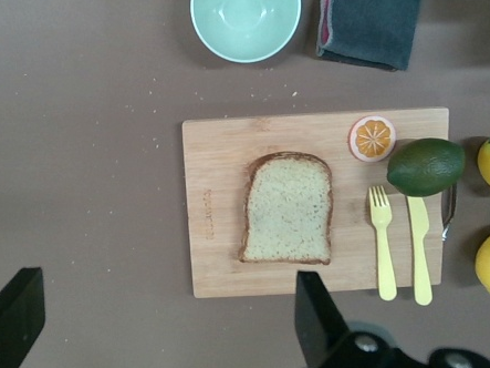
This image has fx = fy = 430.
The gripper needs to line up with the yellow fork at pixel (379, 205); what side-to-side move does that take? A rough figure will do.
=> About 24 centimetres right, I think.
How far are the pincers' tips from the wooden cutting board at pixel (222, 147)? A rough figure will do.
=> My estimate: 37 centimetres.
Tell me the end-effector-frame translation to the orange slice. A rough figure will do.
=> Shift 22 centimetres right, 1 centimetre up and 36 centimetres forward.
What distance along the pointing axis separates the jaws from the yellow fork at pixel (379, 205)? A rough figure will do.
=> 36 centimetres ahead.
What depth does the camera see the green bowl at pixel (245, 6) at? A rough figure will do.
=> Estimated at 50 centimetres.
How far left or right of the fingertips is the green bowl? A rough figure will do.
=> It's 6 centimetres right.
